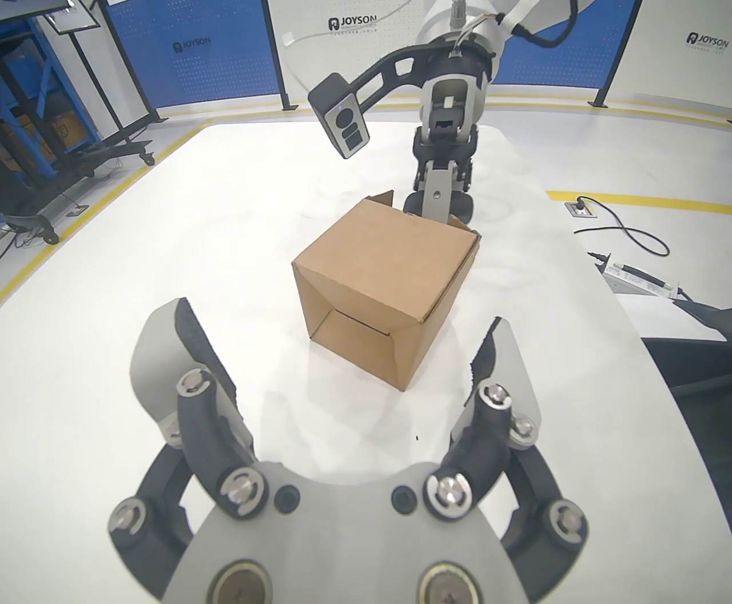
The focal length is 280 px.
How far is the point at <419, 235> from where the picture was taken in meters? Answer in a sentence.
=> The picture puts the point at <419, 235> at a depth of 0.165 metres.
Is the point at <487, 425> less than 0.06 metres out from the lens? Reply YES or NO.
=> NO
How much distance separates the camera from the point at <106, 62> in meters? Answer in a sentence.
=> Seen from the camera, the point at <106, 62> lies at a depth of 2.254 metres.
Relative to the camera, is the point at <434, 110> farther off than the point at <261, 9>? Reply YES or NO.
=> NO
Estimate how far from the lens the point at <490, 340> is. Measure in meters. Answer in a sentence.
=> Relative to the camera, the point at <490, 340> sits at a depth of 0.103 metres.
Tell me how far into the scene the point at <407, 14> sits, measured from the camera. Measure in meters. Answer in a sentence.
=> The estimated depth of the point at <407, 14> from the camera is 2.001 metres.
